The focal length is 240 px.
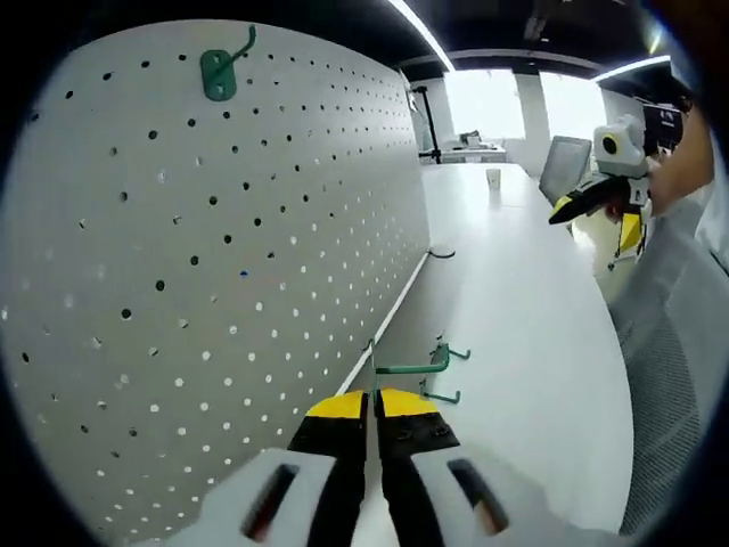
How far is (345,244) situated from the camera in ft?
0.778

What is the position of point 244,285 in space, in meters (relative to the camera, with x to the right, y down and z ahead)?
(-0.080, 0.004, 0.143)

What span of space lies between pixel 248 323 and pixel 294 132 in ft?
0.484

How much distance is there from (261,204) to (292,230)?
1.36 inches

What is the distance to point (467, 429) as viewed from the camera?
0.184 meters

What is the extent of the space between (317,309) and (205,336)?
0.105m

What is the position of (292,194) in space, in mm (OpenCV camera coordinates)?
(-57, -64, 169)

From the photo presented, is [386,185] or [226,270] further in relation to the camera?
[386,185]

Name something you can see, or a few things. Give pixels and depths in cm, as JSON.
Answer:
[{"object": "white pegboard", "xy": [171, 286], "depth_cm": 9.8}]

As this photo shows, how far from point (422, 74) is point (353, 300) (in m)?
5.631

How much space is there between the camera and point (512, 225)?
1.770 feet

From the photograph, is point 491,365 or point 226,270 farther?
point 491,365

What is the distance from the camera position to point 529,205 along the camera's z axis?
0.640 metres

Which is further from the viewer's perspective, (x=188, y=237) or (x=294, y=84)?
(x=294, y=84)

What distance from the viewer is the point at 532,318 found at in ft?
0.906

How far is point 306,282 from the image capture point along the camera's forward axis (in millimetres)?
195

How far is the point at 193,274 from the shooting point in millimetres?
110

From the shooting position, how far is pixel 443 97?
3.915 m
